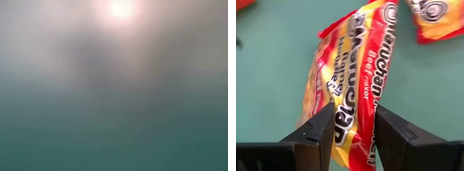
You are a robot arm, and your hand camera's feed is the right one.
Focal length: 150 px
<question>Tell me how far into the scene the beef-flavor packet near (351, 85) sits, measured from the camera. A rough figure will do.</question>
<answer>4 inches</answer>
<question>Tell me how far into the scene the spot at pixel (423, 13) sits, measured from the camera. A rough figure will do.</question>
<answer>6 inches</answer>
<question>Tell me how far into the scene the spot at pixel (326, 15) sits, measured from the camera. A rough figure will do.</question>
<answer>9 inches</answer>
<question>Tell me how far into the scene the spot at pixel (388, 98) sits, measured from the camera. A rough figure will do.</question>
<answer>7 inches</answer>
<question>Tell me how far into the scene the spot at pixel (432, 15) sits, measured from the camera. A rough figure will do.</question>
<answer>6 inches</answer>
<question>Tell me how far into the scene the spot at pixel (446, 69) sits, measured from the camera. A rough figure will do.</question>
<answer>6 inches</answer>
